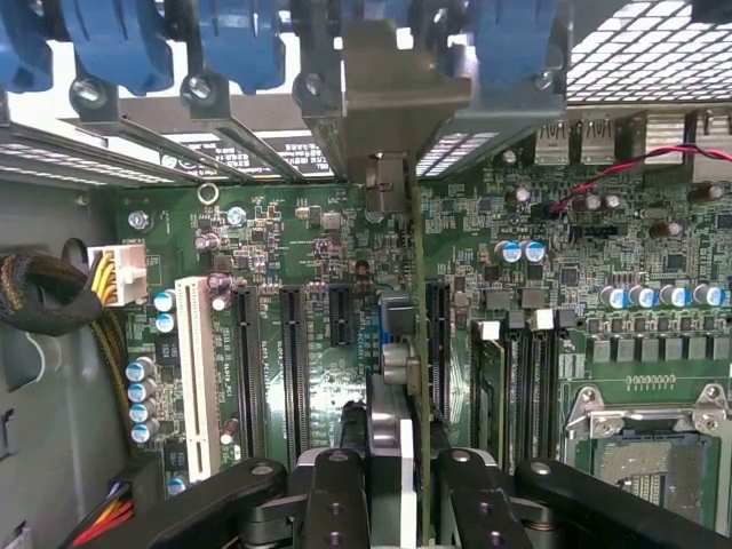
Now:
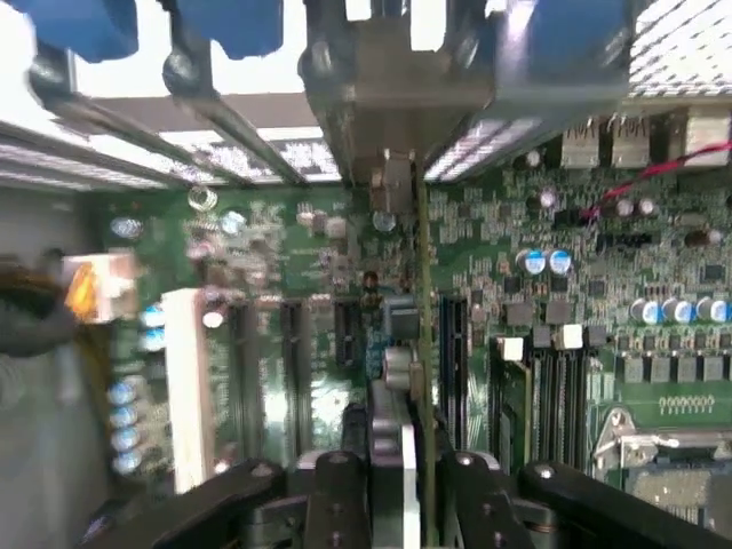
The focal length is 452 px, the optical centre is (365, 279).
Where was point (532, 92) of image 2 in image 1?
[483, 112]
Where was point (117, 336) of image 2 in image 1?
[131, 319]
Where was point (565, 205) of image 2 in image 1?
[540, 199]
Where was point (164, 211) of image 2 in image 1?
[173, 205]
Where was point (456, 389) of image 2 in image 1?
[440, 367]
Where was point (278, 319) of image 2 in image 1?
[278, 304]
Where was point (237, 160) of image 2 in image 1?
[240, 159]
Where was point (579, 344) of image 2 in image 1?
[550, 326]
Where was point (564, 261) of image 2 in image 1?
[538, 251]
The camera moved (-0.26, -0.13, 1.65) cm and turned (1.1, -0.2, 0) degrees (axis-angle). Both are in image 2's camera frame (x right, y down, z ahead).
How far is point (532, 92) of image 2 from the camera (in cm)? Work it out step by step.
Match in image 1: (483, 112)
Lens distortion: small
Corrected for the turn = (483, 112) rotated by (-1.1, 0.2, 0) degrees = (484, 122)
Shift in x = 484 - 532 = -48 px
Pixels from centre = 484 - 365 = 119 px
Depth = (focal length * move right - pixels from centre * move ahead) / shift = (452 * (-0.26) - 119 * 1.65) / (-48) = (-117.52 - 196.35) / (-48) = -313.87 / (-48) = 6.5 cm
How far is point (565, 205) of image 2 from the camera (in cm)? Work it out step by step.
Match in image 1: (540, 199)
Lens distortion: small
Corrected for the turn = (540, 199) rotated by (-1.1, 0.2, 0) degrees = (541, 208)
Shift in x = 541 - 565 = -24 px
Pixels from centre = 541 - 365 = 176 px
Depth = (focal length * move right - pixels from centre * move ahead) / shift = (452 * (-0.26) - 176 * 1.65) / (-24) = (-117.52 - 290.4) / (-24) = -407.92 / (-24) = 17.0 cm
